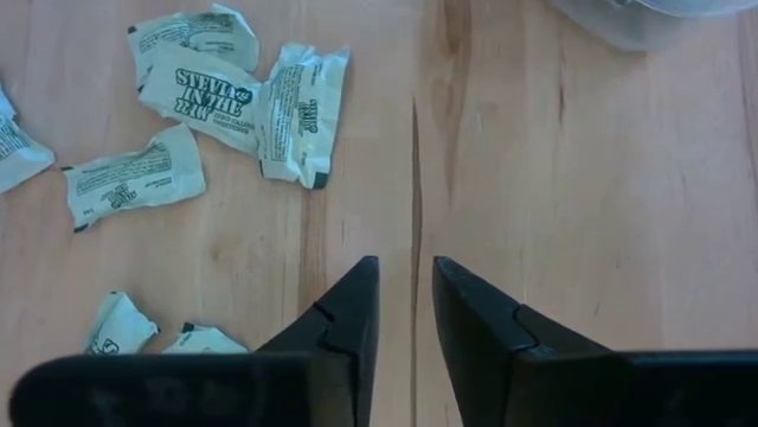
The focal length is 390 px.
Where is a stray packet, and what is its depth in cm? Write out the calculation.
Position in the image: (151, 177)
Opposite edges: (68, 197), (199, 156)
Size in pixels = √((199 - 68)² + (197 - 156)²) = 137 px
Actual size ≈ 5.7 cm
Distance from the camera = focal length · actual size / size in pixels = 390 · 5.7 / 137 = 16.2 cm
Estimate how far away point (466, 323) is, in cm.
8.0
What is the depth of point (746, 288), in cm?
13.1
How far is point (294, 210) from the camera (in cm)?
15.1
